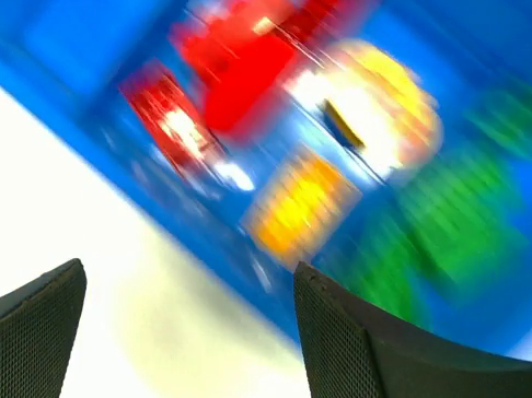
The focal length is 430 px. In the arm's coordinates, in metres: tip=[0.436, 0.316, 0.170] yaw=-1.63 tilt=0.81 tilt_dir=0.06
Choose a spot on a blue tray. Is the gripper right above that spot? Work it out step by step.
Blue tray: at (58, 25)
Where the gripper would land: (212, 242)
Error right in the picture ≈ -0.115 m
Error up in the picture ≈ 0.139 m
Picture right, in the arm's axes = (cos(yaw), sin(yaw)) = (cos(-1.63), sin(-1.63)) = (-0.059, -0.998)
Picture up, in the arm's axes = (-sin(yaw), cos(yaw)) = (0.998, -0.059)
Move = error right × picture right + error up × picture up = -0.115 × (-0.059, -0.998) + 0.139 × (0.998, -0.059) = (0.146, 0.107) m
Goal = tip + move = (0.436, 0.316) + (0.146, 0.107) = (0.582, 0.423) m
Length of the move = √(0.146² + 0.107²) = 0.181 m
Lined up (within 0.02 m)? 0.181 ≥ 0.02, so no
